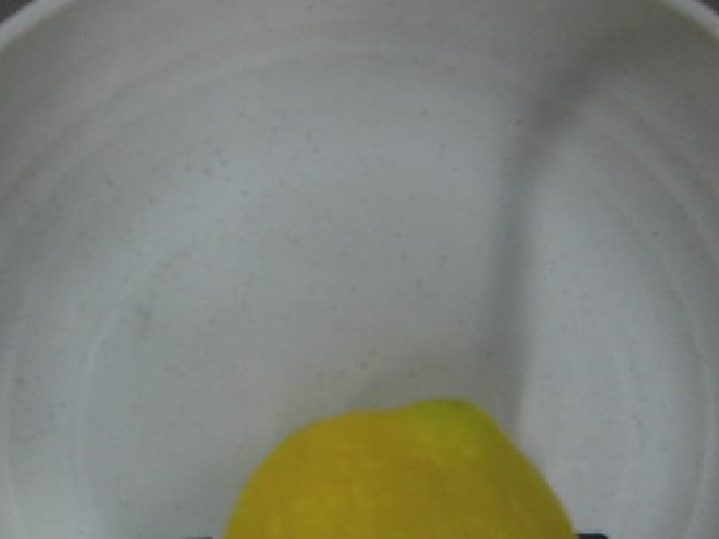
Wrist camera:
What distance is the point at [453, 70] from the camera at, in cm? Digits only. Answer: 14
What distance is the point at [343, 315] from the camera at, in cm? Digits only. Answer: 15
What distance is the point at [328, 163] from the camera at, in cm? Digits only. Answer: 14
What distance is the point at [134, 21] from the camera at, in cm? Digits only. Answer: 12
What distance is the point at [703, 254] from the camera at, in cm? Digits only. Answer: 14
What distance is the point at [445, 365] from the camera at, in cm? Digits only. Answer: 15
